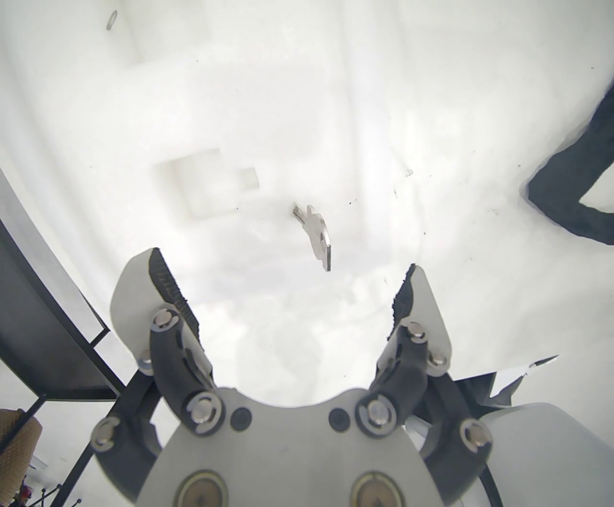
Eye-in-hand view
Distance to the spot at pixel (221, 348) exceeds distance to the spot at pixel (421, 22) by how much (centimetres)? Write numbers in words.
eleven centimetres
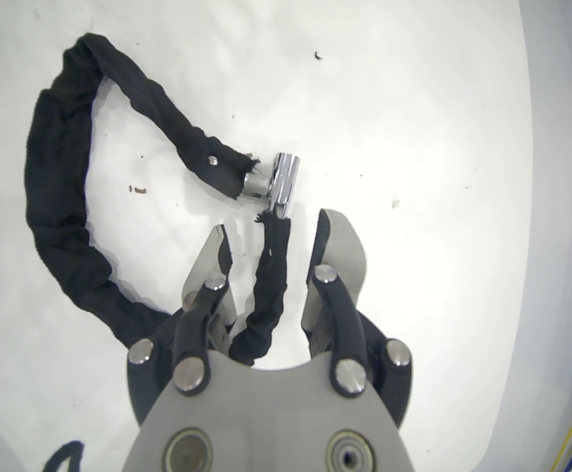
Distance to the spot at pixel (500, 217) exceeds distance to the spot at pixel (58, 124) by how much (centimetres)? Write numbers in words.
nine centimetres
